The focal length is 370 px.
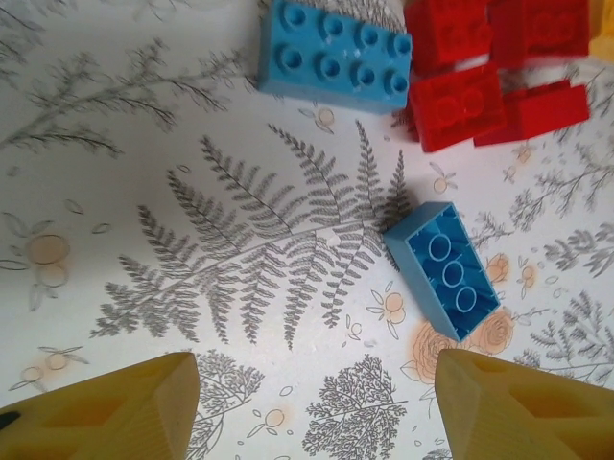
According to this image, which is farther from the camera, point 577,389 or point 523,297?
point 523,297

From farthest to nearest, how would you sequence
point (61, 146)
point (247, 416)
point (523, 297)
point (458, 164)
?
point (523, 297)
point (458, 164)
point (247, 416)
point (61, 146)

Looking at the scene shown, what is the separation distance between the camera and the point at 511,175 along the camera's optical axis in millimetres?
218

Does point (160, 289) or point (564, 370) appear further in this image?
point (564, 370)

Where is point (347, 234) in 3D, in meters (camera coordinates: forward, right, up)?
(0.182, 0.018, -0.002)

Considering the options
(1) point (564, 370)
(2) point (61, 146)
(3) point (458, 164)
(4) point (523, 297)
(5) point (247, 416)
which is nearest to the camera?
(2) point (61, 146)

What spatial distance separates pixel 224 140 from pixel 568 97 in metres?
0.17

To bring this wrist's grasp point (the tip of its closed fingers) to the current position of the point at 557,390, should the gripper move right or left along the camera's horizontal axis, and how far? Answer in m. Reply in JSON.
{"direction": "right", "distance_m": 0.045}

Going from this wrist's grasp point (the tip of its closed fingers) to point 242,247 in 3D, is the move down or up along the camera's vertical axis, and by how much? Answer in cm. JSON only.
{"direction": "up", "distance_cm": 2.7}

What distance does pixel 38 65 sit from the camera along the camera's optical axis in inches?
5.18

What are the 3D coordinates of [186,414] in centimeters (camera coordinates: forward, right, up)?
(8.6, -2.9, -4.3)

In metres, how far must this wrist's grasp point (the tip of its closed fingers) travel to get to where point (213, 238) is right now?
0.08

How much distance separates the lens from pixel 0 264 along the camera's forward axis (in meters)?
0.13

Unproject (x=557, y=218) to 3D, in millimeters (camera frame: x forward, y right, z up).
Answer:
(235, 157, 7)

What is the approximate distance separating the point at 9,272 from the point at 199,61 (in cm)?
10.7

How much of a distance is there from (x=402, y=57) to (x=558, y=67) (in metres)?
0.13

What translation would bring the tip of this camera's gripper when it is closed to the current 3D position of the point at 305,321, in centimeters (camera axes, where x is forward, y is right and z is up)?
(8.5, -0.4, -0.9)

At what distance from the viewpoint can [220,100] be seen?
15.5 centimetres

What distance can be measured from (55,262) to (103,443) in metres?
0.11

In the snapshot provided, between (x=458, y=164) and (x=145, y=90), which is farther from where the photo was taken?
(x=458, y=164)

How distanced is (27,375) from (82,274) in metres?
0.04

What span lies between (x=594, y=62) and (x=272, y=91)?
215 millimetres

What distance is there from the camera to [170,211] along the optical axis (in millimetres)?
152

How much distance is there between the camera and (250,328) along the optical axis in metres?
0.17

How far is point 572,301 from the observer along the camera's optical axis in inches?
9.75

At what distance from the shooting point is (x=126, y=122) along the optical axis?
0.470 feet

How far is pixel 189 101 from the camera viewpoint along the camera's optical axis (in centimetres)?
15.1
